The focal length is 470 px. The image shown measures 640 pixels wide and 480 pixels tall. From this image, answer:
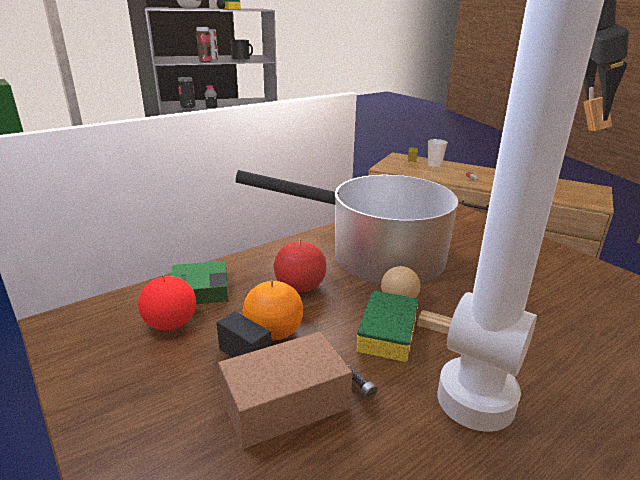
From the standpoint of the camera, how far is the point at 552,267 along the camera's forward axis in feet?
2.607

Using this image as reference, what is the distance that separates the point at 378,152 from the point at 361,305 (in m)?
3.428

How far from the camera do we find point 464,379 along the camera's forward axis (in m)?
0.493

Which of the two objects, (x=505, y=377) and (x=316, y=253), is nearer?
(x=505, y=377)

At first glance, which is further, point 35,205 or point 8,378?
point 8,378

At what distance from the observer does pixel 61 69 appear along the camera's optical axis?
130.37 inches

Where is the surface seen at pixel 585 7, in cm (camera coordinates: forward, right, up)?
(31.0, 17.7, 15.5)

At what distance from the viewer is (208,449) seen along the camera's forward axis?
1.526 ft

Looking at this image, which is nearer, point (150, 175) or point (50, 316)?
point (50, 316)

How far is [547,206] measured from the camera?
0.386 meters

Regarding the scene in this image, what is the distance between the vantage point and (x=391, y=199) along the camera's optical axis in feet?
2.875

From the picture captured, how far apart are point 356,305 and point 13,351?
157.8 centimetres

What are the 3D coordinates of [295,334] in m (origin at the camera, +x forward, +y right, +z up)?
(0.626, -0.033, -0.127)

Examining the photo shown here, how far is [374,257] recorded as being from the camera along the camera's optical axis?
722 millimetres

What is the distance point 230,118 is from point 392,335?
2.214 ft

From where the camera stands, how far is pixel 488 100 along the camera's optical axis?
15.962 ft

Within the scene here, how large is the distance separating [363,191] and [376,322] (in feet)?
1.065
